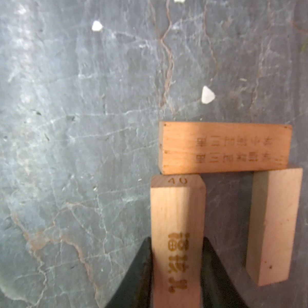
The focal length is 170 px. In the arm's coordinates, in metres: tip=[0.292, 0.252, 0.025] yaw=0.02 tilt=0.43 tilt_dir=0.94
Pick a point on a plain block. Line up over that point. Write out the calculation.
Plain block: at (272, 226)
Going straight down, the gripper lands at: (175, 249)
Gap right in the image ≈ 0.063 m
Gap up in the image ≈ 0.005 m
Image right, in the arm's axes = (cos(yaw), sin(yaw)) = (cos(0.02), sin(0.02)) = (1.000, 0.020)
Image up, in the arm's axes = (-sin(yaw), cos(yaw)) = (-0.020, 1.000)
Move = gap right × image right + gap up × image up = 0.063 × (1.000, 0.020) + 0.005 × (-0.020, 1.000) = (0.063, 0.006) m
Target = tip + move = (0.292, 0.252) + (0.063, 0.006) = (0.355, 0.258) m
Length of the move = √(0.063² + 0.006²) = 0.063 m
Lined up before the move (within 0.02 m)? 0.063 ≥ 0.02, so no
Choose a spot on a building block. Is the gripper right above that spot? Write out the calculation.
Building block: at (176, 210)
Going straight down, the gripper lands at: (175, 249)
Gap right in the image ≈ -0.003 m
Gap up in the image ≈ 0.028 m
Image right, in the arm's axes = (cos(yaw), sin(yaw)) = (cos(0.02), sin(0.02)) = (1.000, 0.020)
Image up, in the arm's axes = (-sin(yaw), cos(yaw)) = (-0.020, 1.000)
Move = gap right × image right + gap up × image up = -0.003 × (1.000, 0.020) + 0.028 × (-0.020, 1.000) = (-0.004, 0.028) m
Target = tip + move = (0.292, 0.252) + (-0.004, 0.028) = (0.288, 0.280) m
Length of the move = √((-0.004)² + 0.028²) = 0.028 m
Lined up (within 0.02 m)? 0.028 ≥ 0.02, so no
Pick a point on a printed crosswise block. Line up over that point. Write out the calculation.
Printed crosswise block: at (224, 147)
Going straight down, the gripper lands at: (175, 249)
Gap right in the image ≈ 0.026 m
Gap up in the image ≈ 0.052 m
Image right, in the arm's axes = (cos(yaw), sin(yaw)) = (cos(0.02), sin(0.02)) = (1.000, 0.020)
Image up, in the arm's axes = (-sin(yaw), cos(yaw)) = (-0.020, 1.000)
Move = gap right × image right + gap up × image up = 0.026 × (1.000, 0.020) + 0.052 × (-0.020, 1.000) = (0.025, 0.053) m
Target = tip + move = (0.292, 0.252) + (0.025, 0.053) = (0.317, 0.305) m
Length of the move = √(0.025² + 0.053²) = 0.059 m
Lined up before the move (within 0.02 m)? 0.059 ≥ 0.02, so no
